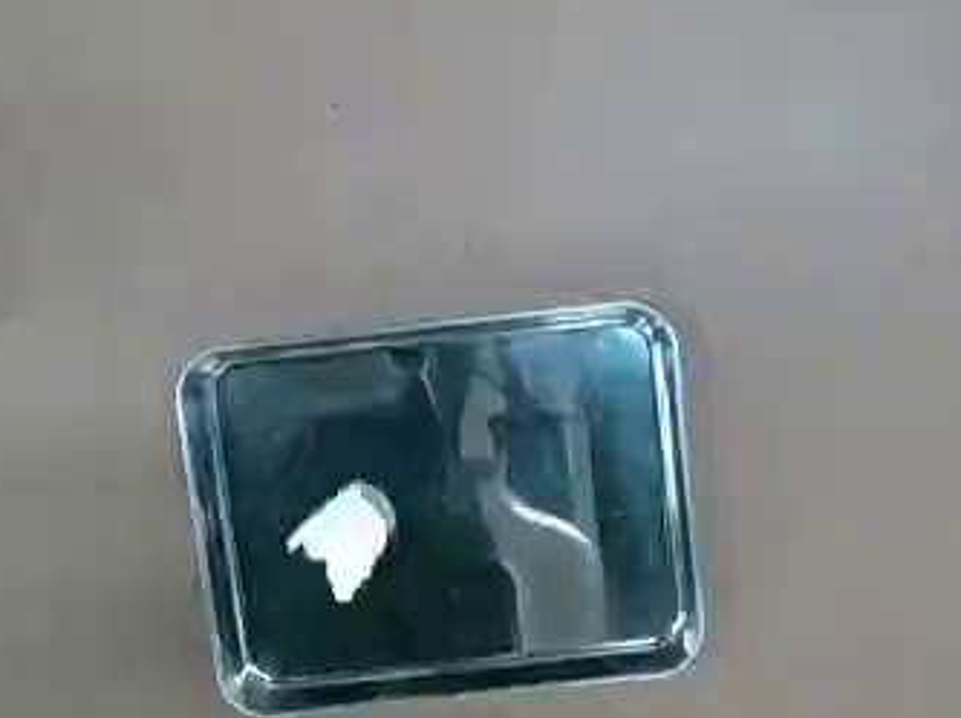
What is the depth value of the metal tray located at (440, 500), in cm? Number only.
60.2
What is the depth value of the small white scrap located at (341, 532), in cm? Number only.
60.4
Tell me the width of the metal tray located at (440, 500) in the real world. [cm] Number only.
26.8
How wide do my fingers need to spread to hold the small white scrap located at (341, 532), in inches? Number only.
2.0
